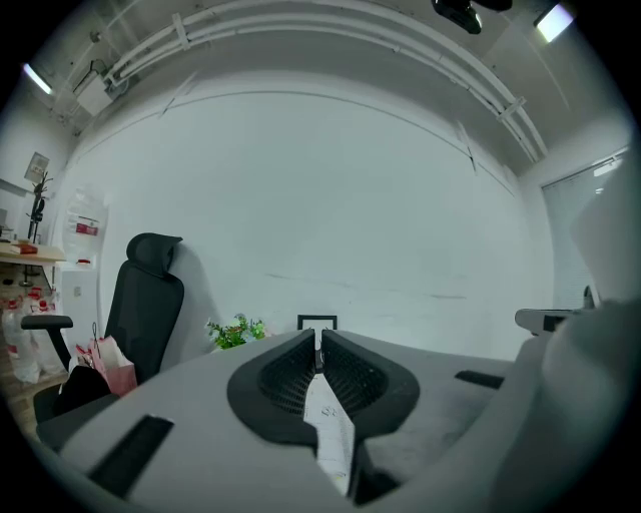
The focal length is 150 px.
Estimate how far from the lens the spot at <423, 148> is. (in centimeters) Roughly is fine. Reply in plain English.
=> The spot at <423, 148> appears at a camera distance of 71 centimeters.
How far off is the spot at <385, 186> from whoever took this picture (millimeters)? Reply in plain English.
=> The spot at <385, 186> has a depth from the camera of 636 millimeters.
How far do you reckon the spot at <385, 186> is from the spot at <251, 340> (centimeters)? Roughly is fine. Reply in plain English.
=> The vector from the spot at <385, 186> to the spot at <251, 340> has a length of 79 centimeters.
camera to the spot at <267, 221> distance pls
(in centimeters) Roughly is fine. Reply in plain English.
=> The distance between the lens and the spot at <267, 221> is 56 centimeters.
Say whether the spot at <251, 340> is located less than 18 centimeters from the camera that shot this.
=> No
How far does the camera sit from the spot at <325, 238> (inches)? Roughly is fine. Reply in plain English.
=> The distance between the lens and the spot at <325, 238> is 23 inches.
